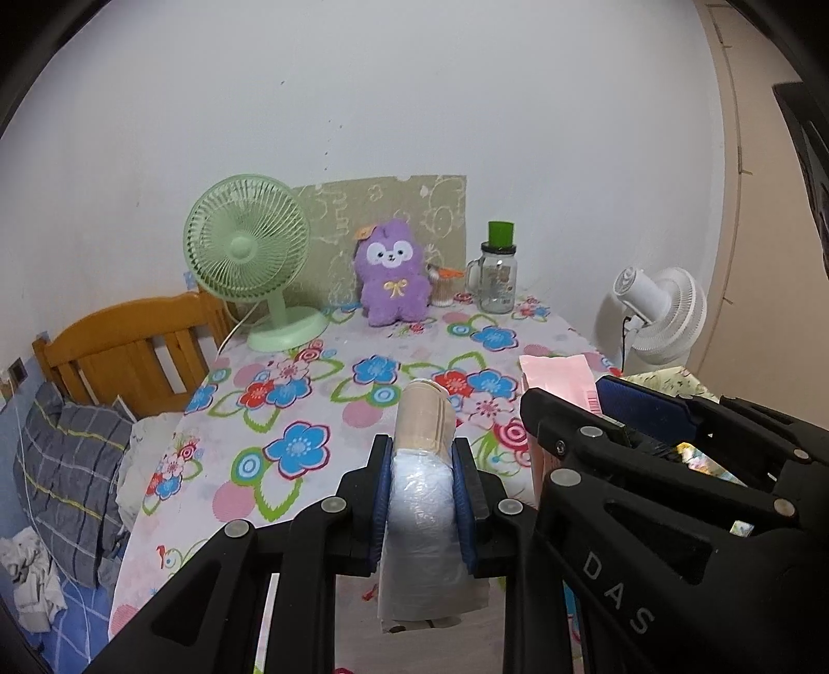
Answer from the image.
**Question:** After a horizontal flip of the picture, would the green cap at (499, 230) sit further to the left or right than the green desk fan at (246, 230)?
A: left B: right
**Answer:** A

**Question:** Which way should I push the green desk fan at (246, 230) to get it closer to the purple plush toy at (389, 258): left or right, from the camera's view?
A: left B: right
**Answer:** B

